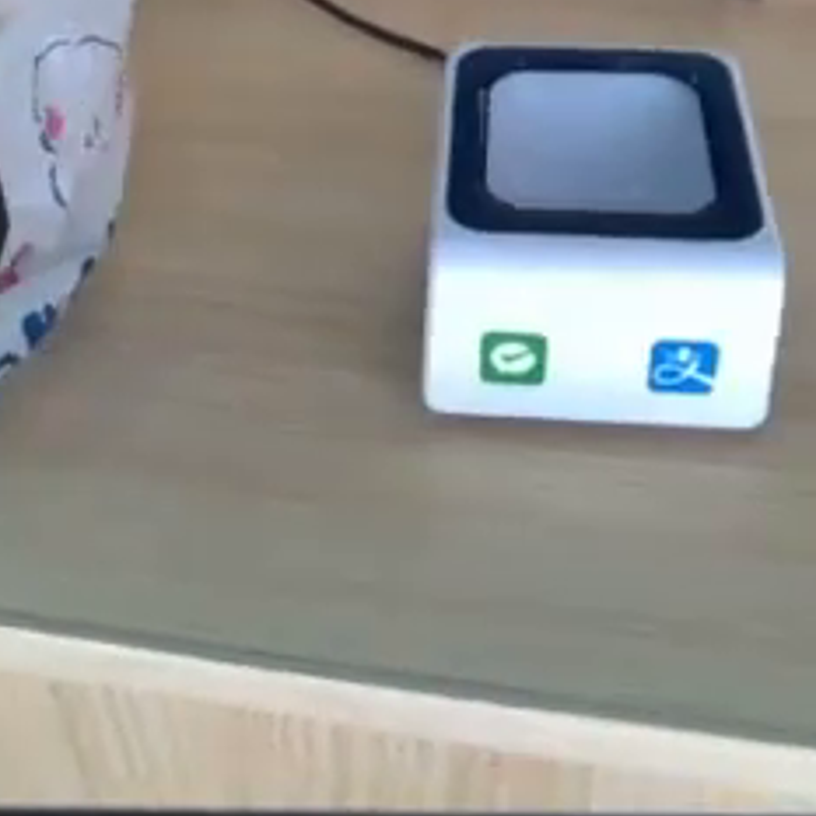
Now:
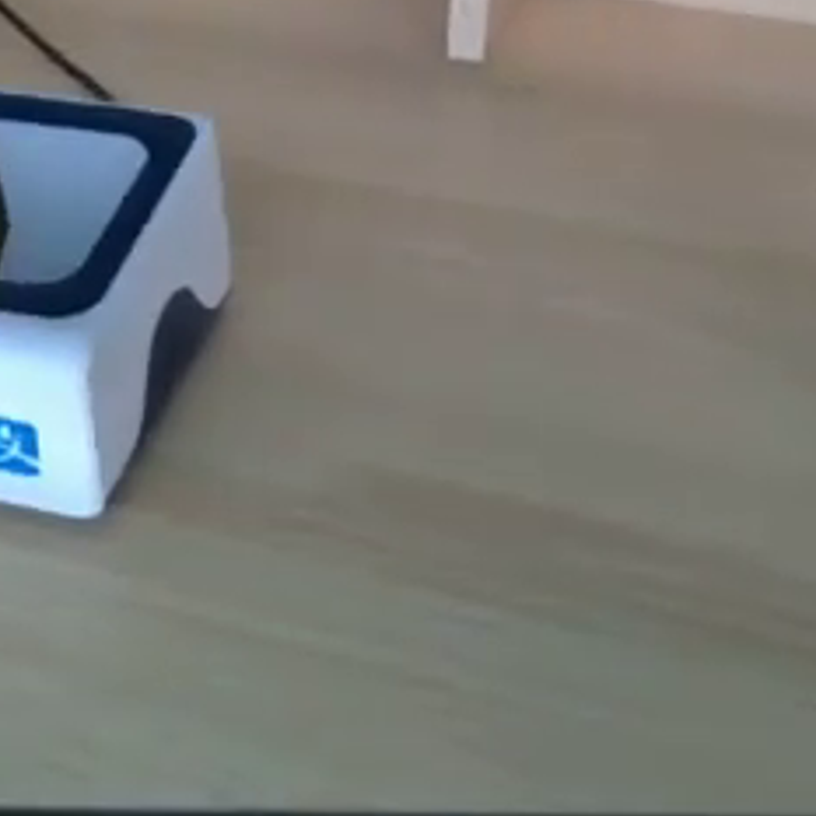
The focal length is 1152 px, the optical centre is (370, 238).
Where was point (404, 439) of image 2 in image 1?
out of view
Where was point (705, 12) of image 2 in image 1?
out of view
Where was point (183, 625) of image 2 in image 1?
out of view
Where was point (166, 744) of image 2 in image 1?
out of view
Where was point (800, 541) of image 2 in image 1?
out of view
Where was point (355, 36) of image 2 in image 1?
out of view
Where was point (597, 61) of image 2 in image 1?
out of view
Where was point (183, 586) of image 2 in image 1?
out of view
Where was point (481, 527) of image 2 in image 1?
out of view
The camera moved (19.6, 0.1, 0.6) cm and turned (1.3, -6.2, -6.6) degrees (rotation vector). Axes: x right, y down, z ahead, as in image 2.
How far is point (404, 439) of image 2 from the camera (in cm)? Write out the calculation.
Match in image 1: out of view, so can't triangulate
Depth by eye: about 30.1 cm
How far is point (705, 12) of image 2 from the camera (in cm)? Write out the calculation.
Match in image 1: out of view, so can't triangulate
Depth by eye: about 52.6 cm
